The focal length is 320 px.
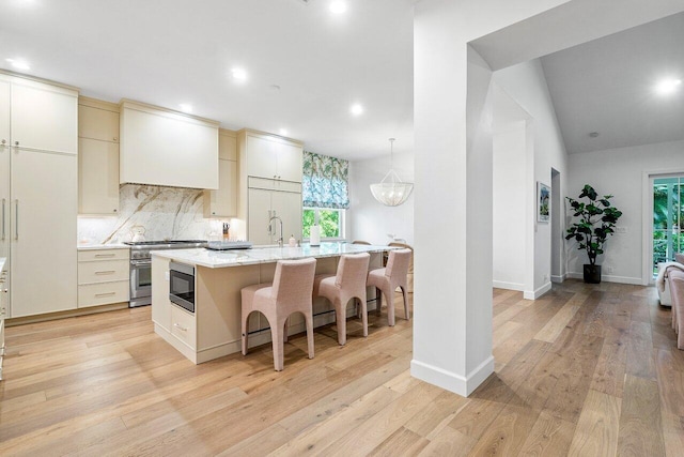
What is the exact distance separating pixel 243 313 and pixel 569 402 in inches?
93.7

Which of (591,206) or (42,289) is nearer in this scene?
(42,289)

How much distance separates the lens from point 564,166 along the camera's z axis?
654 centimetres

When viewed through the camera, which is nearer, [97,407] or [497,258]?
[97,407]

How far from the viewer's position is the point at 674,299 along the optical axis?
2.98 metres

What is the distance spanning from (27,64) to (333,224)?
5.94m

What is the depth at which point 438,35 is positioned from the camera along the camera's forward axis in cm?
217

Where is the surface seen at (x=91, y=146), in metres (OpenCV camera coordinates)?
(-3.24, -1.06, 4.09)

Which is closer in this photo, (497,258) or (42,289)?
(42,289)

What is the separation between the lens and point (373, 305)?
4102mm

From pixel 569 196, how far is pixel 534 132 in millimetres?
2951

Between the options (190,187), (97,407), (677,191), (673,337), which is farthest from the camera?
(677,191)

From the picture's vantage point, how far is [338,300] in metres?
2.91

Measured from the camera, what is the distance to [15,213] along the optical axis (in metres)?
3.43

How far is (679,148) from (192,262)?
26.2 feet

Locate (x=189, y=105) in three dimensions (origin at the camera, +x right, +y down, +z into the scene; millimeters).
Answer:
(-2097, -1692, 4352)

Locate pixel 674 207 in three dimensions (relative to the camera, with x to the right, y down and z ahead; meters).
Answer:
(6.04, -0.39, 5.73)

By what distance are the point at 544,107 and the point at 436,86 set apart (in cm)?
422

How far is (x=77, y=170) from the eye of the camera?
3.87 metres

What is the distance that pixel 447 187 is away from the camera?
212cm

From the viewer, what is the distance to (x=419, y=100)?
7.36 feet

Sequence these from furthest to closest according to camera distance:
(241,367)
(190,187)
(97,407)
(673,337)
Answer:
(190,187) → (673,337) → (241,367) → (97,407)

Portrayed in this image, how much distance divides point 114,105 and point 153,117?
49cm
